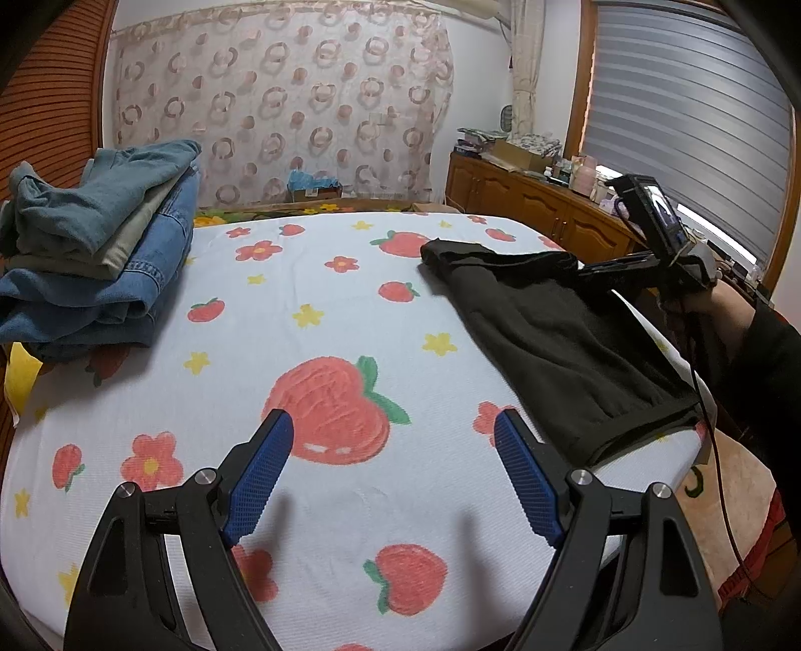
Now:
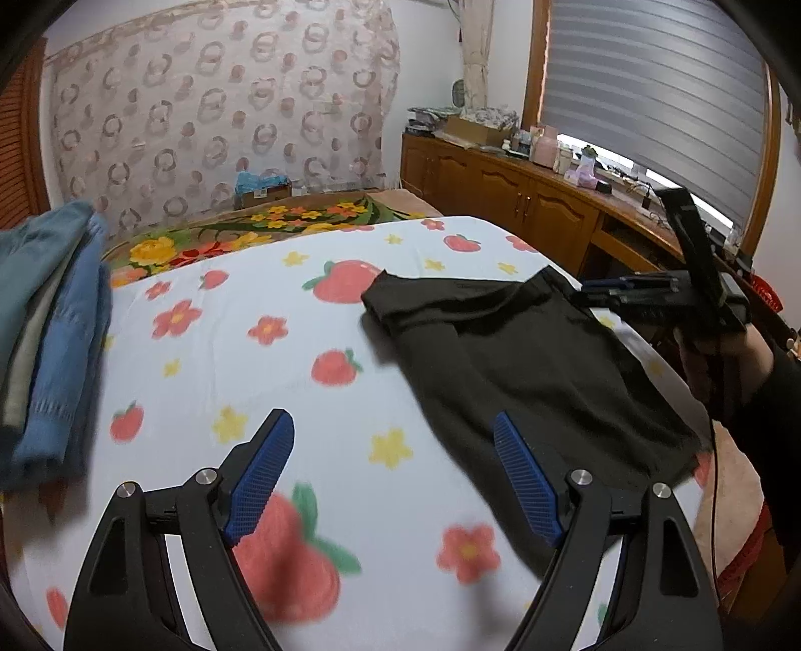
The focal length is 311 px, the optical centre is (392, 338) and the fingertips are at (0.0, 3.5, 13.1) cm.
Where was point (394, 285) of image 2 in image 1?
[447, 246]
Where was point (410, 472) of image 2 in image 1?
[455, 360]
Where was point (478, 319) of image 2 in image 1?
[511, 270]
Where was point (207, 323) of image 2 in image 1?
[287, 256]
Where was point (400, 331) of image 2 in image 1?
[452, 269]
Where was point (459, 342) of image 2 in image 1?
[496, 282]
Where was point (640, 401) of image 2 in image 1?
[641, 353]
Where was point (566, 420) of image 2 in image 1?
[580, 351]
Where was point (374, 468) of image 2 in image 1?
[425, 355]
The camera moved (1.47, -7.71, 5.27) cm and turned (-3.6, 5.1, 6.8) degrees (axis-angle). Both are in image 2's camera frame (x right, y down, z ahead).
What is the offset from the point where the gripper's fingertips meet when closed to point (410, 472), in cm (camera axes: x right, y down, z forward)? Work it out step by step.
In image 1: (455, 360)
Lens distortion: small
Corrected for the turn = (455, 360) rotated by (3.6, -5.1, -6.8) degrees = (428, 334)
Disparity in y = 334 - 472 = -138 px
Pixels from centre = 334 - 338 = -4 px
Depth = (focal length * move down - pixels from centre * move ahead) / disparity = (311 * (-7.71) - (-4) * 5.27) / (-138) = (-2397.81 - (-21.08)) / (-138) = -2376.73 / (-138) = 17.2 cm
Right of the camera ≈ 1.1 cm
Down from the camera ≈ 7.9 cm
Offset = (right, down, depth) - fingertips = (1.1, 7.9, 17.2) - (0.0, 3.5, 13.1) = (1.1, 4.4, 4.1) cm
Between the fingers? no
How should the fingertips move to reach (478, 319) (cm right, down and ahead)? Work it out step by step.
In image 1: (511, 270)
Lens distortion: too large to triangulate
Depth by eye ≈ 24.0 cm
Right of the camera ≈ 6.8 cm
Down from the camera ≈ -1.5 cm
Offset = (right, down, depth) - fingertips = (6.8, -1.5, 24.0) - (0.0, 3.5, 13.1) = (6.8, -5.0, 10.9) cm
Between the fingers? no
